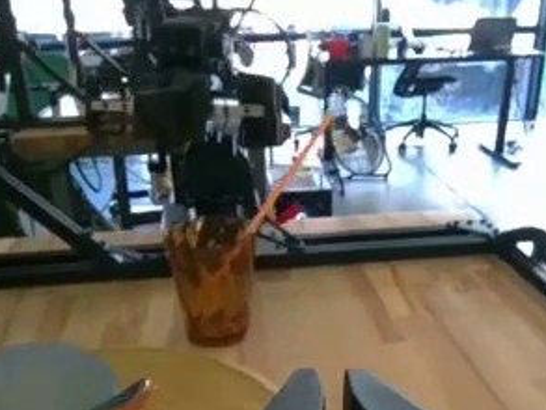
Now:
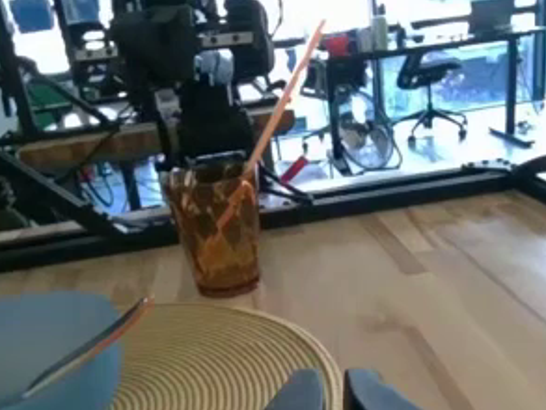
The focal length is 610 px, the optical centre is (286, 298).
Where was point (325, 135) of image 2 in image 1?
[317, 134]
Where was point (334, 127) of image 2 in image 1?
[327, 130]
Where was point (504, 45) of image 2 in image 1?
[502, 63]
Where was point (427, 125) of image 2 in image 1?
[419, 135]
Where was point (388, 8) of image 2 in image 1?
[392, 13]
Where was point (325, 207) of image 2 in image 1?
[315, 256]
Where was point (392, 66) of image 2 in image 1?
[390, 72]
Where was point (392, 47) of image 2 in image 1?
[392, 55]
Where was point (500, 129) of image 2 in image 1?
[489, 146]
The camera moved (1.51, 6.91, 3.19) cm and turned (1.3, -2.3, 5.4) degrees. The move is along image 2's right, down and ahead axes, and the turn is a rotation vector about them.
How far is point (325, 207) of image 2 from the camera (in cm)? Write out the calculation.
Match in image 1: (315, 256)
Lens distortion: small
Corrected for the turn = (315, 256) rotated by (-1.3, 2.3, -5.4) degrees = (336, 266)
Disparity in y = 266 - 207 = 59 px
Pixels from centre = 266 - 298 = -32 px
Depth = (focal length * move down - pixels from centre * move ahead) / disparity = (610 * 6.91 - (-32) * 3.19) / 59 = (4215.1 - (-102.08)) / 59 = 4317.18 / 59 = 73.2 cm
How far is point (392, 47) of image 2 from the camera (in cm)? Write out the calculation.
Match in image 1: (392, 55)
Lens distortion: small
Corrected for the turn = (392, 55) rotated by (-1.3, 2.3, -5.4) degrees = (394, 59)
Disparity in y = 59 - 47 = 12 px
Pixels from centre = 59 - 298 = -239 px
Depth = (focal length * move down - pixels from centre * move ahead) / disparity = (610 * 6.91 - (-239) * 3.19) / 12 = (4215.1 - (-762.41)) / 12 = 4977.51 / 12 = 414.8 cm
